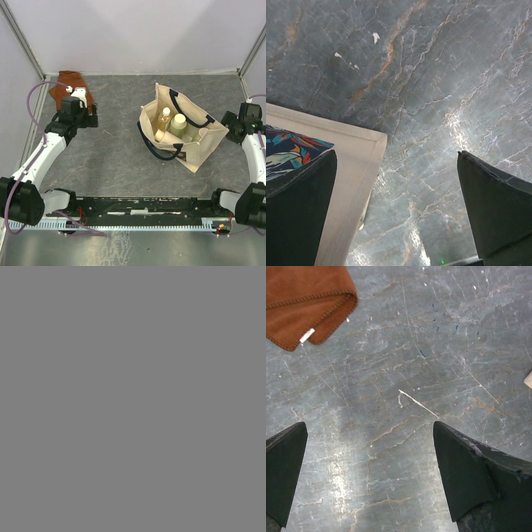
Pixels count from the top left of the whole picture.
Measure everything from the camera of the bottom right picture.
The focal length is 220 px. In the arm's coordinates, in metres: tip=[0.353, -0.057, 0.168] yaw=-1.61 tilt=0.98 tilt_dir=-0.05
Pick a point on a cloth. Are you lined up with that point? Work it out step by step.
Cloth: pixel (275, 296)
Spot straight below the gripper: (367, 423)
Error right in the image ≈ -0.125 m
Error up in the image ≈ 0.171 m
Image right, in the arm's axes = (cos(yaw), sin(yaw)) = (cos(-1.61), sin(-1.61)) = (-0.039, -0.999)
Image up, in the arm's axes = (-sin(yaw), cos(yaw)) = (0.999, -0.039)
Move = error right × image right + error up × image up = -0.125 × (-0.039, -0.999) + 0.171 × (0.999, -0.039) = (0.176, 0.118) m
Goal = tip + move = (0.353, -0.057) + (0.176, 0.118) = (0.529, 0.061) m
Distance to move = √(0.176² + 0.118²) = 0.212 m
Lined up (within 0.02 m)? 0.212 ≥ 0.02, so no
